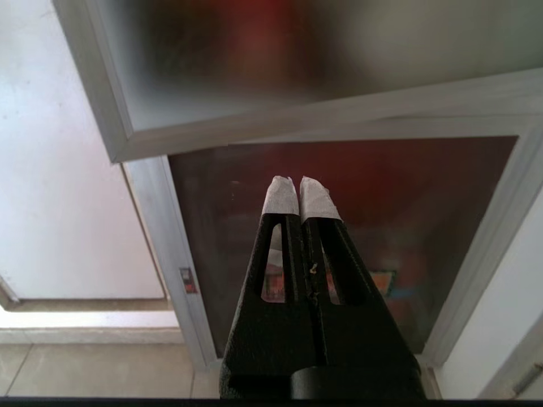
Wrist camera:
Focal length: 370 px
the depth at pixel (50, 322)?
about 119.7 cm
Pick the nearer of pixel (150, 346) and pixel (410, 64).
pixel (410, 64)
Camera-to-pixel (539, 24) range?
about 43.8 cm
